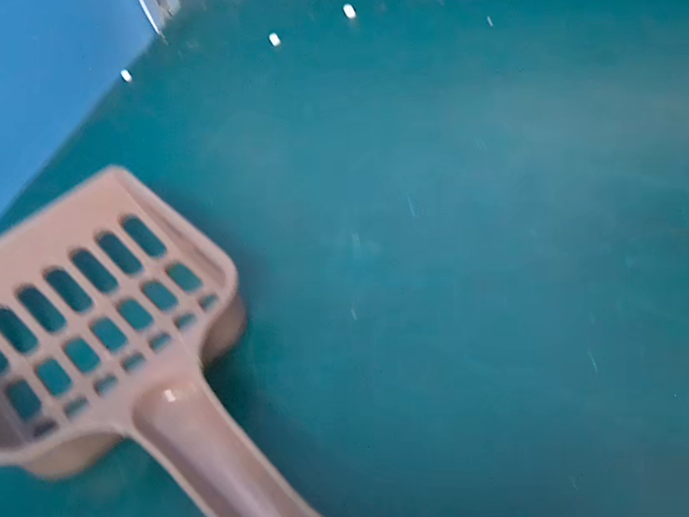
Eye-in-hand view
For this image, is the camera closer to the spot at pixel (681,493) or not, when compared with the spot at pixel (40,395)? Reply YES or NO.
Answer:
YES
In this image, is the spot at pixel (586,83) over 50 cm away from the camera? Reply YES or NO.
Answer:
NO
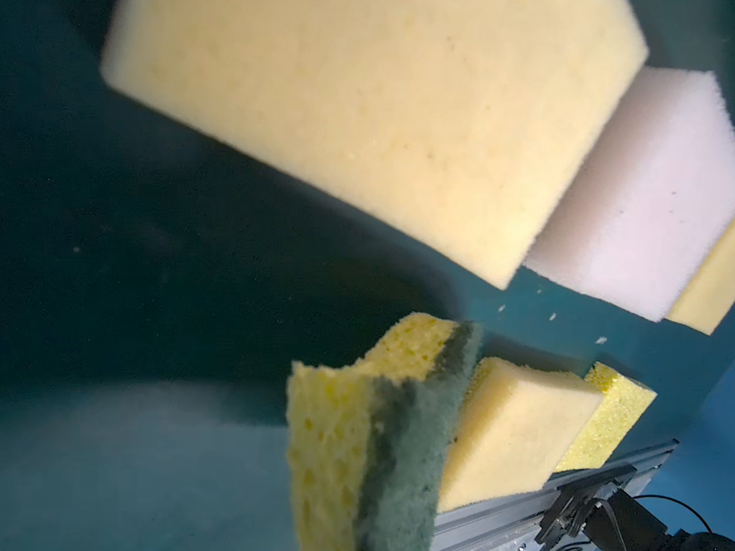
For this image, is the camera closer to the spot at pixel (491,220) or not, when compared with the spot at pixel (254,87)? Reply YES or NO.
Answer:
NO
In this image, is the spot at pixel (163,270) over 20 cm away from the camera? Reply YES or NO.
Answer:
NO
